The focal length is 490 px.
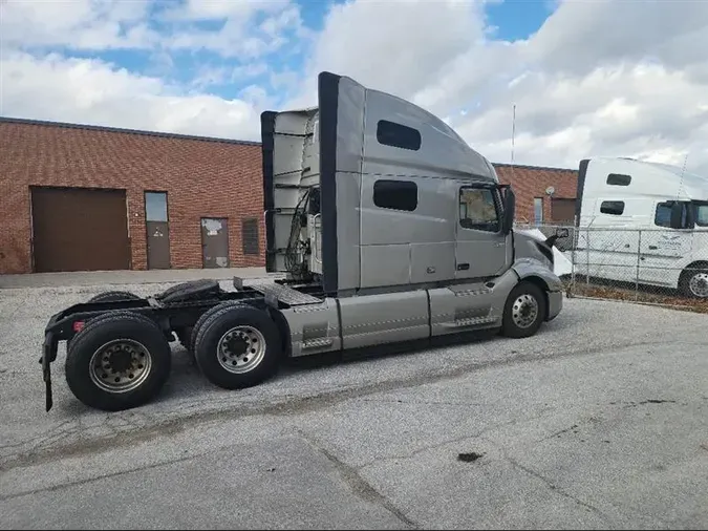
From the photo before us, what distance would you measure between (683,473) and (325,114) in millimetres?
5071

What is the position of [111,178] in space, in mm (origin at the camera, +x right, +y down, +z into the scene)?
(-10149, -3625, 20625)

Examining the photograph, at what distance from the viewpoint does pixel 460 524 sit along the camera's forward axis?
304 centimetres

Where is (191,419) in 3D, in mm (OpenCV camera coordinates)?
(-1599, 1512, 4844)

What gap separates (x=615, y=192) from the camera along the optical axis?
1377cm

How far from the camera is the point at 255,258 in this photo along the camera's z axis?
23531 mm

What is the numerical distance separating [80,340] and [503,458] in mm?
4138

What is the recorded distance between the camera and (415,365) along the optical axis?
6.61 metres

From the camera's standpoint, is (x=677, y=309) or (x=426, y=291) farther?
(x=677, y=309)

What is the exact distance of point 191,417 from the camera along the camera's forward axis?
16.1 ft

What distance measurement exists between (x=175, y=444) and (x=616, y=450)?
3.70m

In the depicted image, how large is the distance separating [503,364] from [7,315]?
10.2 m

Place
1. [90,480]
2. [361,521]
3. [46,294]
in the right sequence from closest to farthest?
[361,521], [90,480], [46,294]

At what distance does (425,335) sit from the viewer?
7125mm

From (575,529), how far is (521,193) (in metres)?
30.7

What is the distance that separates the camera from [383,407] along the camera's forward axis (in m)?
5.05

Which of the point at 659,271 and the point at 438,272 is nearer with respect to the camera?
the point at 438,272

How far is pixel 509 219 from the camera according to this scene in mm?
7742

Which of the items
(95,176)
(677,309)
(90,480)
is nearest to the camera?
(90,480)

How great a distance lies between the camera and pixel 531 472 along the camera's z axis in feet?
12.0

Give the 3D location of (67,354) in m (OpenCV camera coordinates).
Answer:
(-2.88, 0.89, 4.95)

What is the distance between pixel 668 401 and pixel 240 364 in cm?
470

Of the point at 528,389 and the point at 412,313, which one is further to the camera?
the point at 412,313
